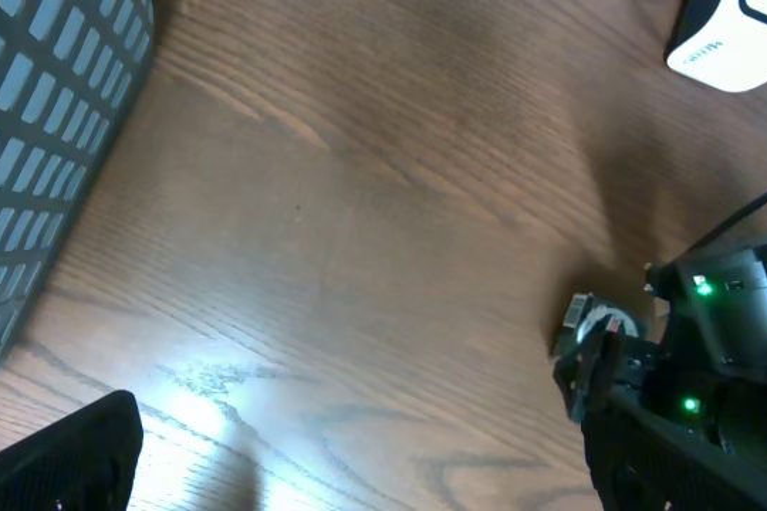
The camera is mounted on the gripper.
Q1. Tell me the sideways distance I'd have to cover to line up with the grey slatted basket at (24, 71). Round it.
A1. 15 cm to the left, more or less.

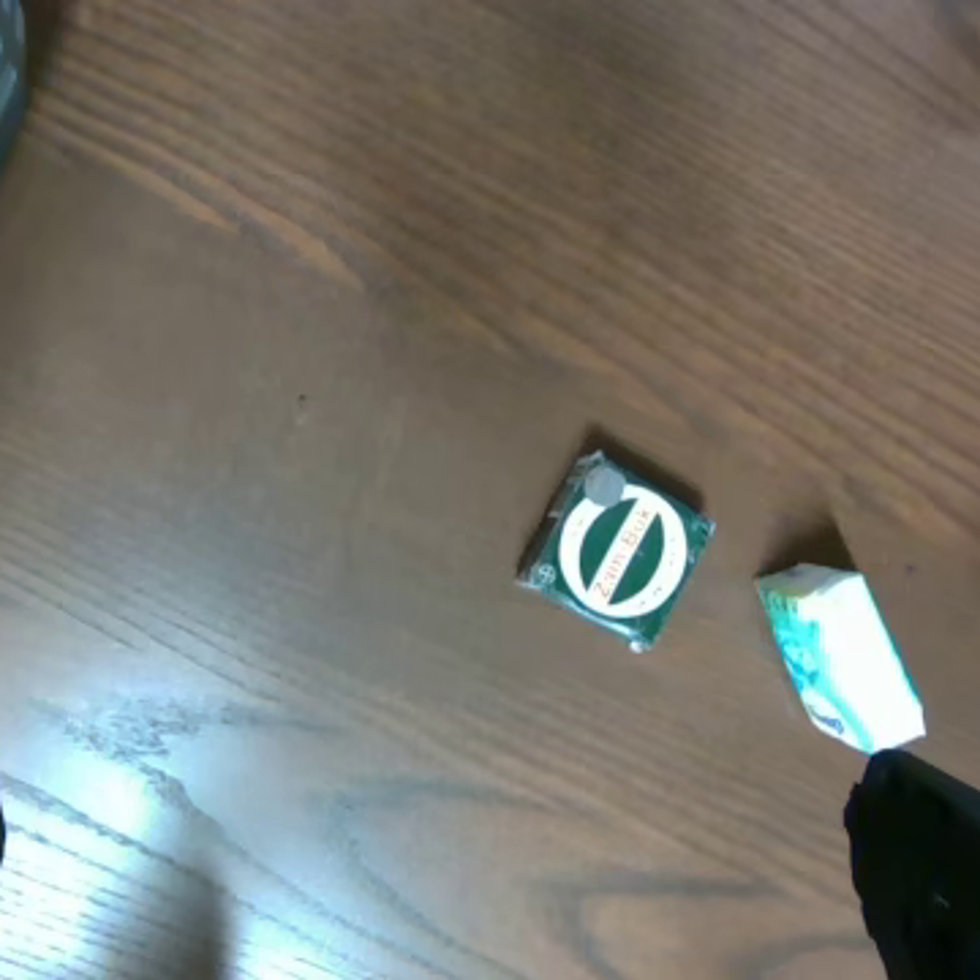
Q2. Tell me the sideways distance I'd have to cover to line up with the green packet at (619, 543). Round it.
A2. 9 cm to the right, more or less.

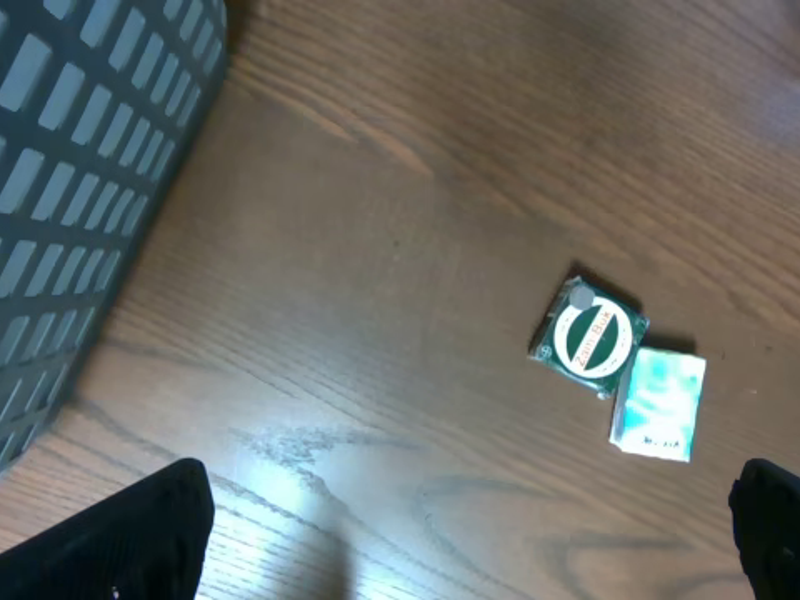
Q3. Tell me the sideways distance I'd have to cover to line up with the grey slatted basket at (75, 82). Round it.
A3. 15 cm to the left, more or less.

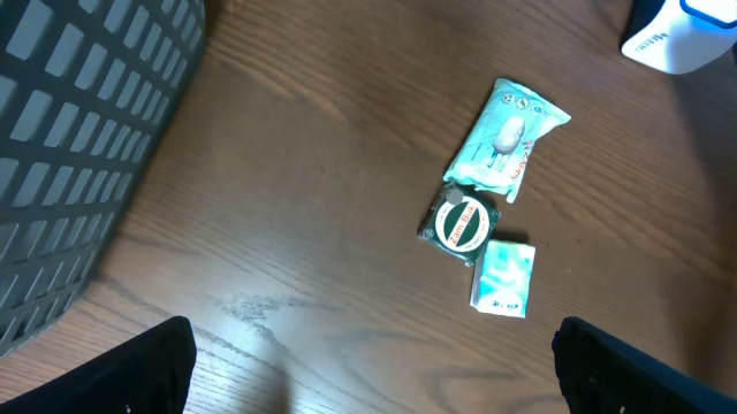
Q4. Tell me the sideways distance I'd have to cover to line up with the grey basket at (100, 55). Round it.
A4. 16 cm to the left, more or less.

